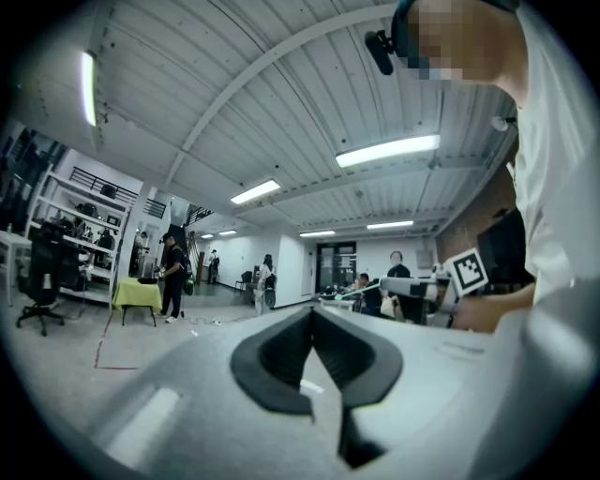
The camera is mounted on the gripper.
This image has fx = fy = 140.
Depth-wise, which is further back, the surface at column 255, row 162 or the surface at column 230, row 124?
I'd go with the surface at column 255, row 162.

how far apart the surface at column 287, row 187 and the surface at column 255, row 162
Best guess: 62.9 centimetres.

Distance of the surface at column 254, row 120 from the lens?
Its depth is about 101.5 centimetres.

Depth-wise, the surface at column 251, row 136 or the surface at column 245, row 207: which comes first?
That's the surface at column 251, row 136.

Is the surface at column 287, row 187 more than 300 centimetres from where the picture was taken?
Nope.

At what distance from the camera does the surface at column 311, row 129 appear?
About 112.0 centimetres.

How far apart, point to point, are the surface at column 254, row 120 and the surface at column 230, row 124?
My estimate is 24.8 centimetres.

